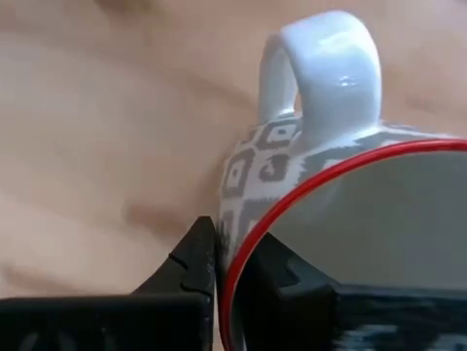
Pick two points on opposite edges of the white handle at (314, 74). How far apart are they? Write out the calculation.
Actual size: about 3.0 cm
Endpoints: (297, 22), (336, 138)
Size in pixels = sqrt((336 - 297)^2 + (138 - 22)^2) = 122 px
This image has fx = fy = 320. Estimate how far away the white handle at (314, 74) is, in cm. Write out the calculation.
Distance = focal length * actual size / size in pixels = 320 * 3.0 / 122 = 7.9 cm
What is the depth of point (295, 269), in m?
0.07
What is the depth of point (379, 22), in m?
0.17
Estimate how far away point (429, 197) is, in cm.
10.0
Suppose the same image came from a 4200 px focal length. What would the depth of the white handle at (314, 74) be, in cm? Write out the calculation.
Distance = focal length * actual size / size in pixels = 4200 * 3.0 / 122 = 103.3 cm
